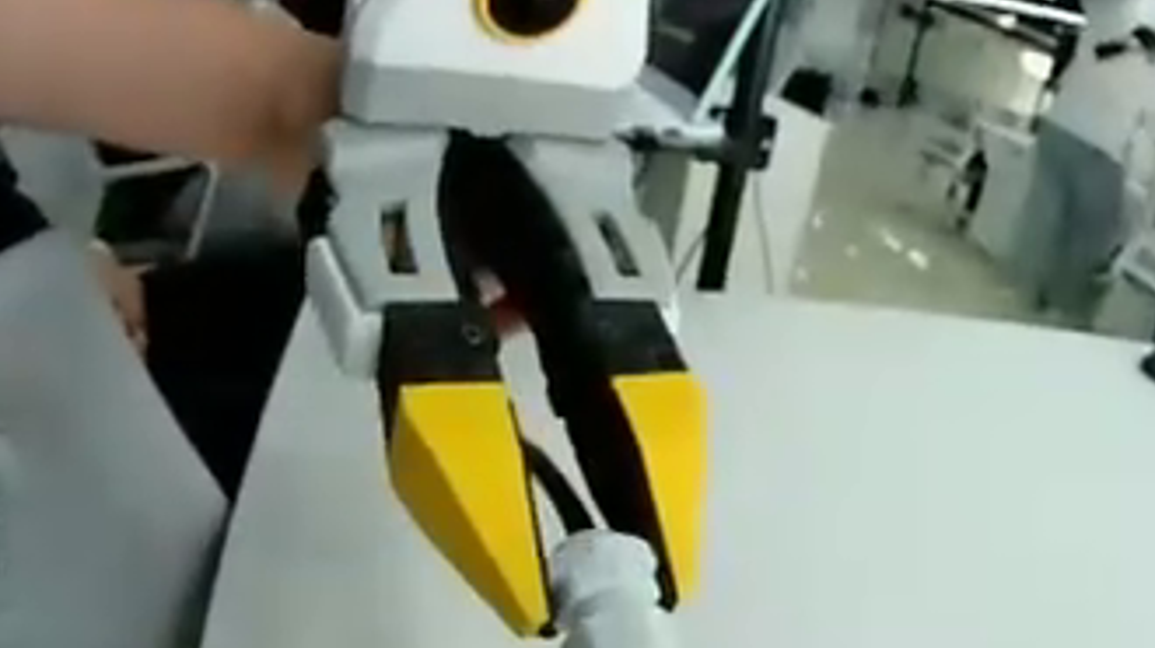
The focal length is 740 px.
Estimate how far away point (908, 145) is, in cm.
476.7
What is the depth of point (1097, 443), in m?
0.567
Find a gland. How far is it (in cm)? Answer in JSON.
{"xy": [614, 607], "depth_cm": 12.4}
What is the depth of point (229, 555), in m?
0.317
